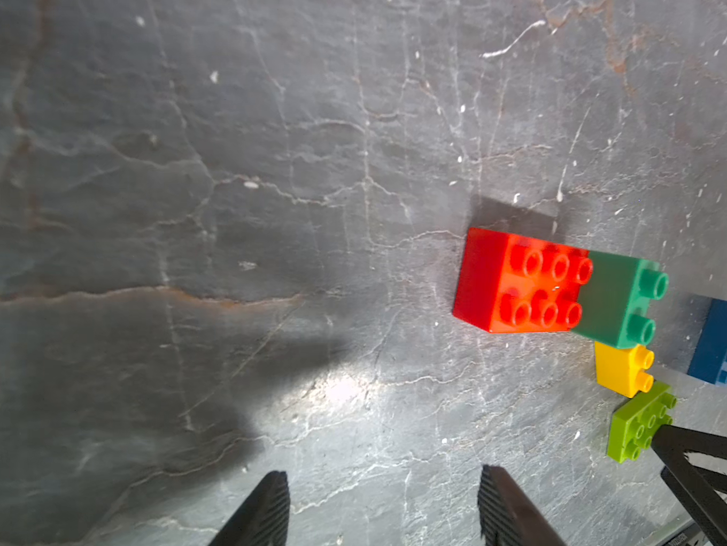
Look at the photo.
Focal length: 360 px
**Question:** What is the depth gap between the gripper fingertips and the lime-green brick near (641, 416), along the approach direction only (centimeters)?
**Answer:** 11.6

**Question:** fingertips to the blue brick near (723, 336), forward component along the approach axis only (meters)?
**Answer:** 0.180

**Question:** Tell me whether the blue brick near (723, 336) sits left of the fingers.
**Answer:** No.

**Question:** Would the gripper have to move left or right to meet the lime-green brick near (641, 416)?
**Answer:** right

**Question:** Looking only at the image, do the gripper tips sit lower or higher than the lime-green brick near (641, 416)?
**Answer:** Lower.

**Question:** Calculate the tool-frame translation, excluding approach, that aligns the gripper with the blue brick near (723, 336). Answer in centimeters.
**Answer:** right 27.4 / down 7.2

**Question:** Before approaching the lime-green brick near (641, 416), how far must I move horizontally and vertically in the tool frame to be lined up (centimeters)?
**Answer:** right 17.2 / down 8.9

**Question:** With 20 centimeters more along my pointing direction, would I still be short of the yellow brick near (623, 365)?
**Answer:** No.

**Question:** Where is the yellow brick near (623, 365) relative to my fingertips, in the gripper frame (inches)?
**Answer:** right 5.0 / down 1.2 / forward 3.6

